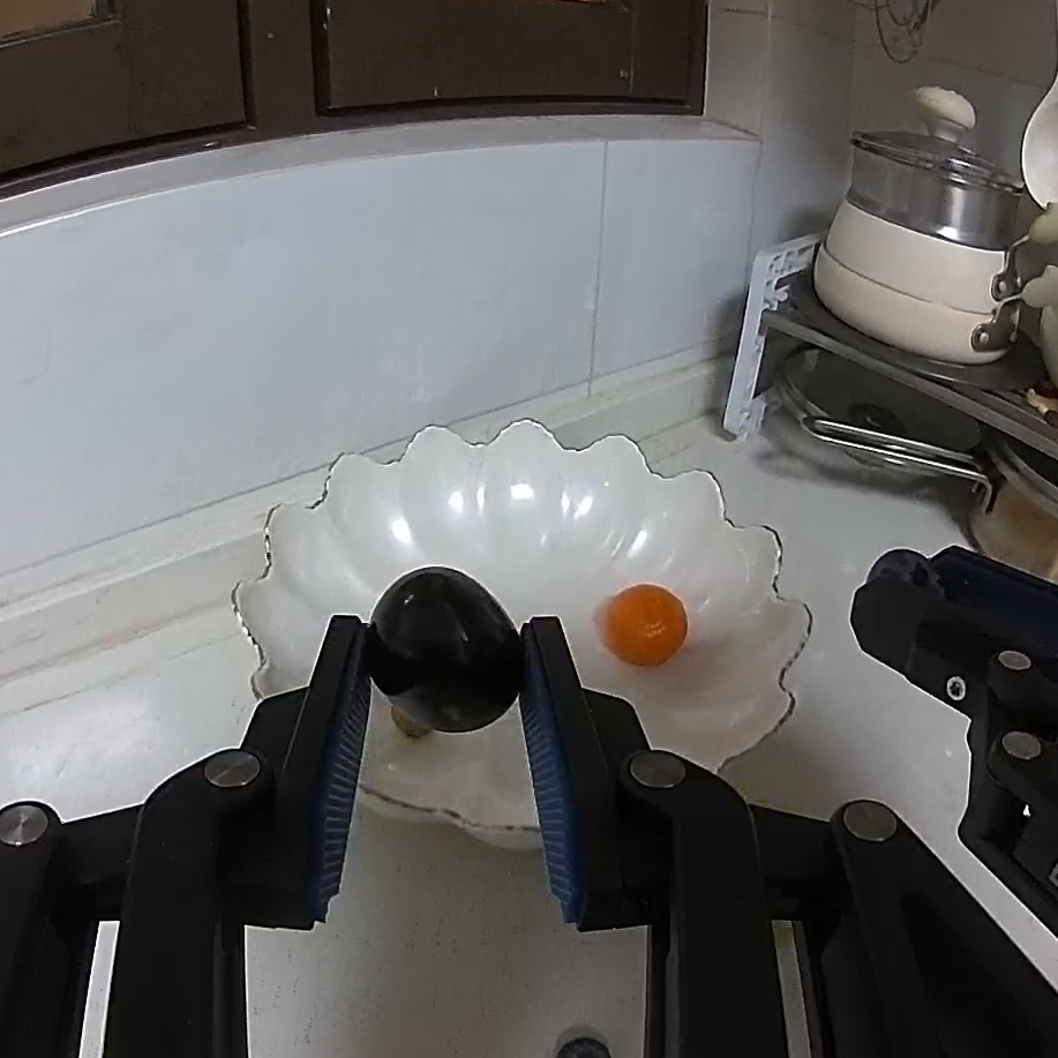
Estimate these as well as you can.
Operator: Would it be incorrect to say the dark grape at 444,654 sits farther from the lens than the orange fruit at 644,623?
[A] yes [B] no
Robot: A
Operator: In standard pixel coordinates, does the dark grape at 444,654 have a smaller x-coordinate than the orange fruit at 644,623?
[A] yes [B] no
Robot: A
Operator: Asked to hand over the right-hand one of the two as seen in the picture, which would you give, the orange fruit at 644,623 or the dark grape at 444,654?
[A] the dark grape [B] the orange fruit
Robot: B
